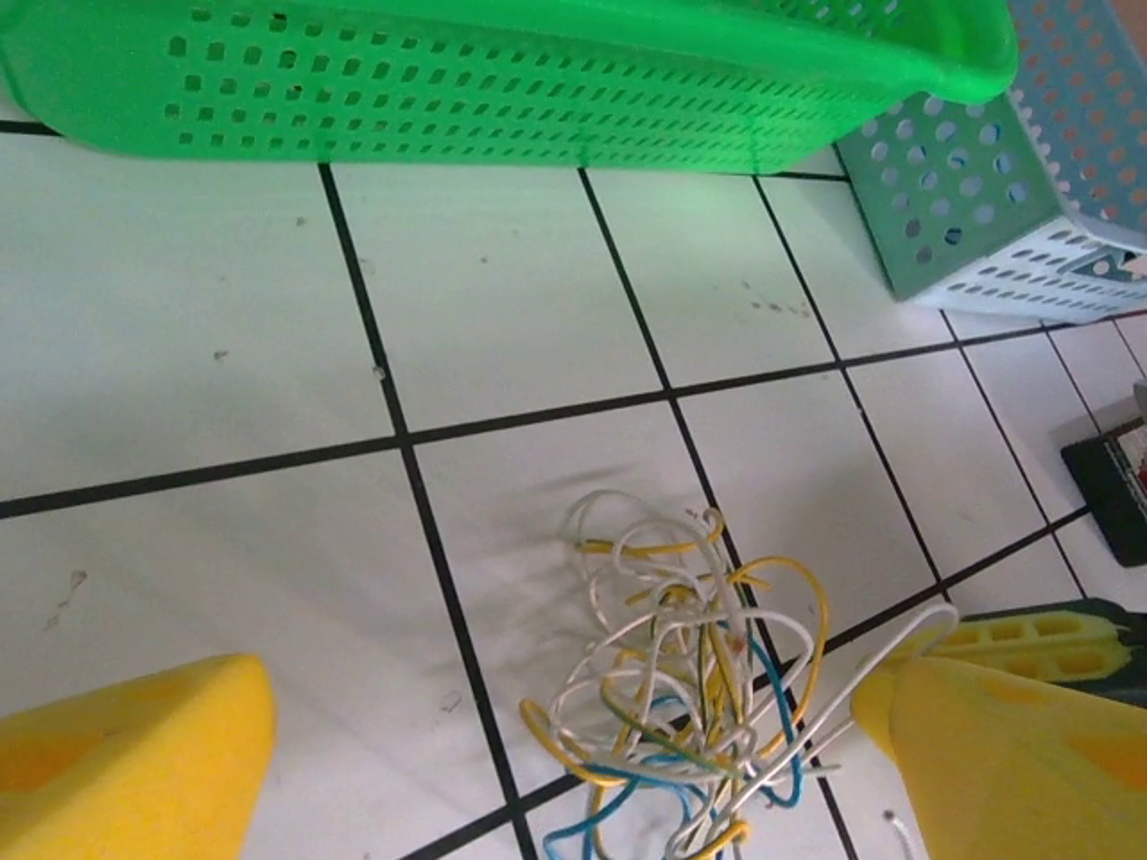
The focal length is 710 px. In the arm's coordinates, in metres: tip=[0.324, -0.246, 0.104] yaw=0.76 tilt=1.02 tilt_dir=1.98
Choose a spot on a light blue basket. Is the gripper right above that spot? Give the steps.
Light blue basket: at (1006, 205)
Where the gripper would land: (383, 732)
Offset right in the picture ~ 0.218 m
Offset up in the picture ~ 0.207 m
Picture right, in the arm's axes = (cos(yaw), sin(yaw)) = (cos(0.76), sin(0.76)) = (0.725, 0.689)
Picture up, in the arm's axes = (-sin(yaw), cos(yaw)) = (-0.689, 0.725)
Move = offset right * picture right + offset up * picture up = 0.218 * (0.725, 0.689) + 0.207 * (-0.689, 0.725) = (0.015, 0.300) m
Goal = tip + move = (0.324, -0.246) + (0.015, 0.300) = (0.339, 0.054) m
Distance to move = sqrt(0.015**2 + 0.300**2) = 0.300 m
Lined up (within 0.02 m)? 0.300 >= 0.02, so no
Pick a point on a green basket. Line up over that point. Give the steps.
Green basket: at (694, 85)
Where the gripper would land: (383, 732)
Offset right in the picture ~ 0.055 m
Offset up in the picture ~ 0.183 m
Picture right, in the arm's axes = (cos(yaw), sin(yaw)) = (cos(0.76), sin(0.76)) = (0.725, 0.689)
Picture up, in the arm's axes = (-sin(yaw), cos(yaw)) = (-0.689, 0.725)
Move = offset right * picture right + offset up * picture up = 0.055 * (0.725, 0.689) + 0.183 * (-0.689, 0.725) = (-0.086, 0.171) m
Goal = tip + move = (0.324, -0.246) + (-0.086, 0.171) = (0.238, -0.075) m
Distance to move = sqrt((-0.086)**2 + 0.171**2) = 0.191 m
Lined up before the move (within 0.02 m)? 0.191 >= 0.02, so no
